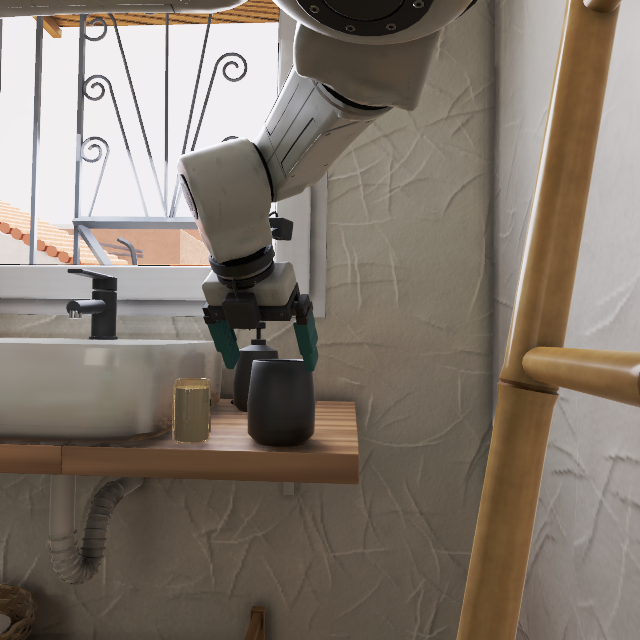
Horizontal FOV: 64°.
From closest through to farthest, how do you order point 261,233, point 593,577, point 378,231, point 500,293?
point 261,233
point 593,577
point 500,293
point 378,231

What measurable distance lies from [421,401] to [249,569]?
0.509 metres

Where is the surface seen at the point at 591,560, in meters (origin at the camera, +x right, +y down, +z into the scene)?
(0.331, 0.294, 0.622)

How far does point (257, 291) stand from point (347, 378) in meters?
0.571

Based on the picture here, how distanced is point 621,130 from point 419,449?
0.705 metres

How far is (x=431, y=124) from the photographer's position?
108.2cm

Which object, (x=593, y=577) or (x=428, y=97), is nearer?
(x=593, y=577)

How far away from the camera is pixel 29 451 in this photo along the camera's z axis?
24.74 inches

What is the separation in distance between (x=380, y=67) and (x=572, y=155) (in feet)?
0.696

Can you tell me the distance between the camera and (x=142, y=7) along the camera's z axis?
9.84 inches

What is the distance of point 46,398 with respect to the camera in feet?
2.088

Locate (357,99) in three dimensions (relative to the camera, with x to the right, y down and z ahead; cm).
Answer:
(2.2, -12.8, 29.5)

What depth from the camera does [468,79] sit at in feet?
3.544

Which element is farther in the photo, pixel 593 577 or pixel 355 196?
pixel 355 196

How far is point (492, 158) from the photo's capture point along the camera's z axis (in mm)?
1073

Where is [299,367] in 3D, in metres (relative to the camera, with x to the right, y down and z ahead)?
(-0.026, 0.060, 0.644)

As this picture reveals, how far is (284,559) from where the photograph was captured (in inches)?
42.33

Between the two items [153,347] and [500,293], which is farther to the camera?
[500,293]

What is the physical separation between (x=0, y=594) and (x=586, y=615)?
3.654 feet

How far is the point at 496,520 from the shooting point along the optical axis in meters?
0.400

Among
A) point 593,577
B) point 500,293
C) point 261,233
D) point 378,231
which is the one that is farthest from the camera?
point 378,231

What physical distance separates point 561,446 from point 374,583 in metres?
0.556

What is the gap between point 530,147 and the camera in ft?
2.809
